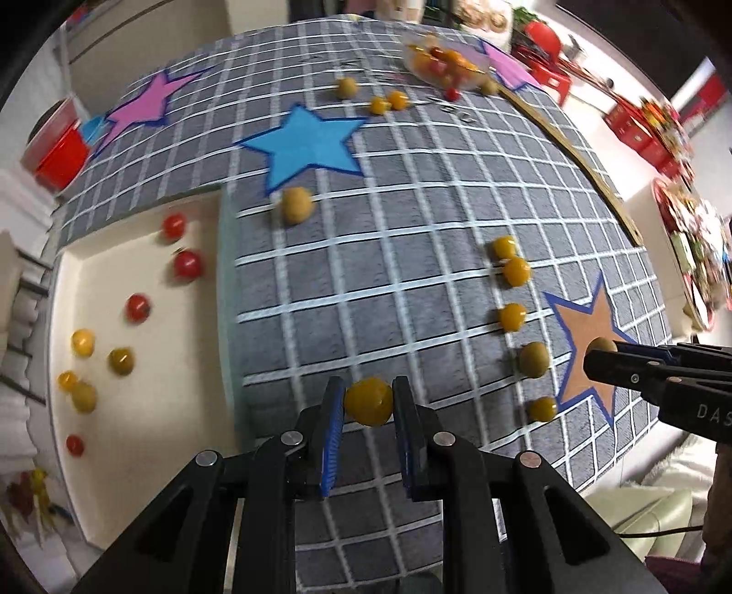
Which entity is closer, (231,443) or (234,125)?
(231,443)

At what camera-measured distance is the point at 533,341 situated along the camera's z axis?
18.2 cm

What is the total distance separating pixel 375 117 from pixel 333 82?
8.8cm

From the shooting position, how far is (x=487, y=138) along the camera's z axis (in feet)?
0.816

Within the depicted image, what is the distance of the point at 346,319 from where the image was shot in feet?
0.614

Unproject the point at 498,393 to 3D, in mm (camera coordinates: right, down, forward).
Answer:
(94, 59, 183)

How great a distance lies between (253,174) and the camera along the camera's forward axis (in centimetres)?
21.0

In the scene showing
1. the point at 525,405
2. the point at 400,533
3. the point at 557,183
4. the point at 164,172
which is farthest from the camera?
the point at 557,183

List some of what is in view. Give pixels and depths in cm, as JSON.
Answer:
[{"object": "grey checked cloth", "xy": [389, 293], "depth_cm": 19.4}, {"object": "blue felt star", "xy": [311, 146], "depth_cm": 22.2}, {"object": "cream flat tray", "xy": [183, 366], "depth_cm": 16.4}]

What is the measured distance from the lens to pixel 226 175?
20.7 cm

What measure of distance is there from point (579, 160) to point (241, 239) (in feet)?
1.353

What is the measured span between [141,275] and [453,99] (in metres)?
0.374

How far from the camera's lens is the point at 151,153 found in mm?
210

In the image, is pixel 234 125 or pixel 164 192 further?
pixel 234 125

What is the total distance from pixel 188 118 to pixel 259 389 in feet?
1.055

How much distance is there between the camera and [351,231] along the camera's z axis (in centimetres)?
20.3

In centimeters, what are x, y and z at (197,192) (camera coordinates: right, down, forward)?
(-12.9, -9.0, 17.0)

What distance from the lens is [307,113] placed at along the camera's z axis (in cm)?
23.4
